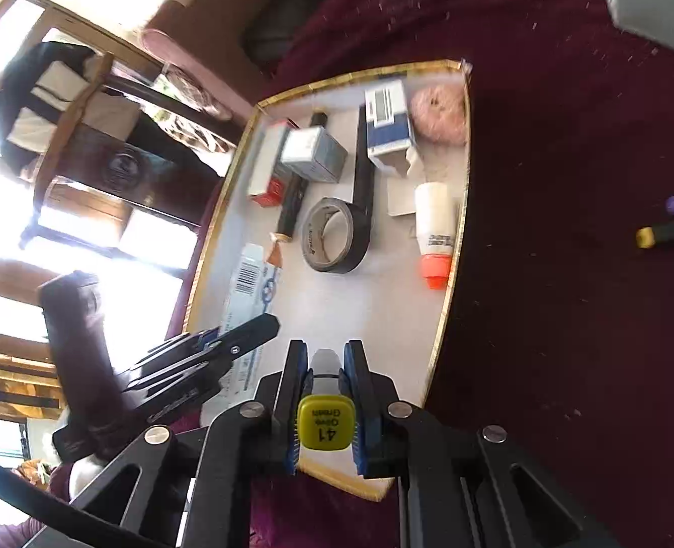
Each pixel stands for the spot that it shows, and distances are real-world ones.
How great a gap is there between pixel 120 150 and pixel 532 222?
70.0cm

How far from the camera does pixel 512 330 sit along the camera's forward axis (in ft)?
0.54

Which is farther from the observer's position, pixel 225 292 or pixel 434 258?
pixel 225 292

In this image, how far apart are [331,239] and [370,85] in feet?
0.45

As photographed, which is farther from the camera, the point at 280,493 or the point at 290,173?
the point at 290,173

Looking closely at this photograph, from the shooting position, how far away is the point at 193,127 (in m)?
1.40

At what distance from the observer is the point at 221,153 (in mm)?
1575

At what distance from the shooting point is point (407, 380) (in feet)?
0.62

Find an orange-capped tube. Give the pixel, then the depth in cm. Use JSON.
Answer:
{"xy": [434, 230], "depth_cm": 17.7}

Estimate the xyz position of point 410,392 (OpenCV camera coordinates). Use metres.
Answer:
(0.048, 0.075, 0.185)

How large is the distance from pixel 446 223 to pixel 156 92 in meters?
0.68

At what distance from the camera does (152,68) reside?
2.04m

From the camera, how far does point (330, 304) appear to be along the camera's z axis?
22.9 cm

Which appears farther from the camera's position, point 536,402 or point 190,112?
point 190,112

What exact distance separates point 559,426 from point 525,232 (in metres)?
0.12

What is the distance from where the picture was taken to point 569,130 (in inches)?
6.32

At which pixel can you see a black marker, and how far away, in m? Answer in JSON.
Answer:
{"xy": [326, 423], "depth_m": 0.078}

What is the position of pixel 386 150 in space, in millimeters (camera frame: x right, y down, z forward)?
(34, -84, 197)

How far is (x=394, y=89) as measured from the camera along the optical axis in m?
0.20
